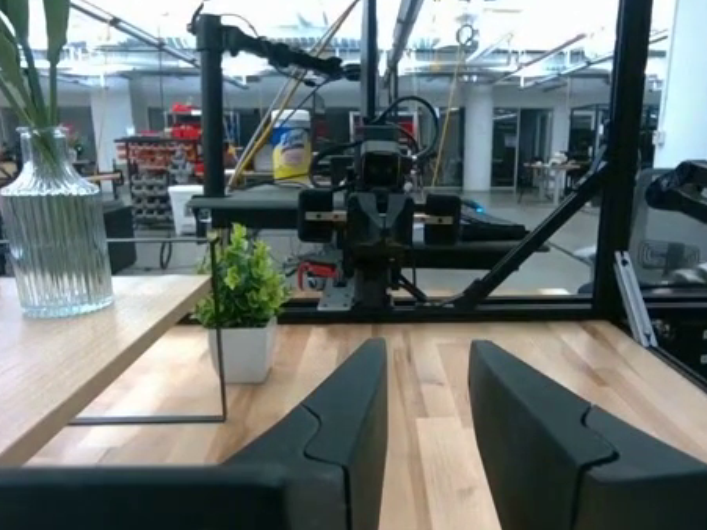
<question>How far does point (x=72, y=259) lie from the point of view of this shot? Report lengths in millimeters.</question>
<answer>367 mm</answer>
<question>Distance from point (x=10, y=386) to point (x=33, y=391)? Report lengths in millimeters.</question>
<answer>19 mm</answer>
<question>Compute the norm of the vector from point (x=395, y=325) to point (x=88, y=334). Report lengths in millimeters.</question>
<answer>487 mm</answer>
